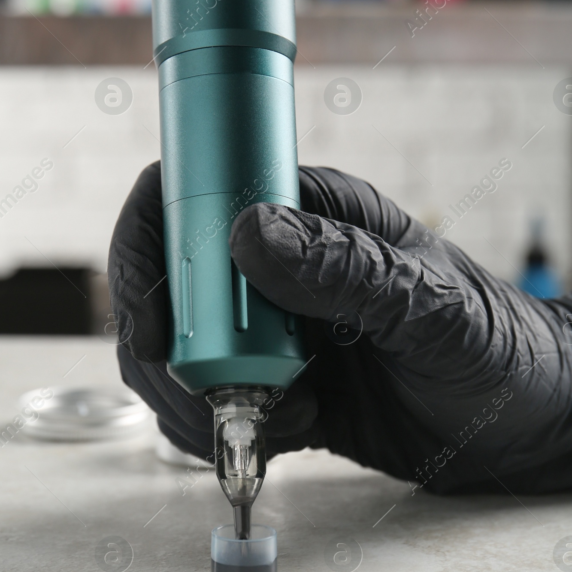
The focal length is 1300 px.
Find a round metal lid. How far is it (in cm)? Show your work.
Location: (85, 414)
Endpoints: (20, 406), (149, 414)
Apparent size = √((149 - 20)² + (414 - 406)²) = 129 px
True size ≈ 4.3 cm
Distance = focal length × true size / apparent size = 1300 × 4.3 / 129 = 43.3 cm
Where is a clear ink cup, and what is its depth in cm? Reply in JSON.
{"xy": [243, 564], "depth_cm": 29.2}
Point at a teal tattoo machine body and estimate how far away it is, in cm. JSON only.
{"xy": [225, 104], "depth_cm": 29.0}
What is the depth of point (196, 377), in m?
0.28
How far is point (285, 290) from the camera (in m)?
0.28
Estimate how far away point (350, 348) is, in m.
0.36
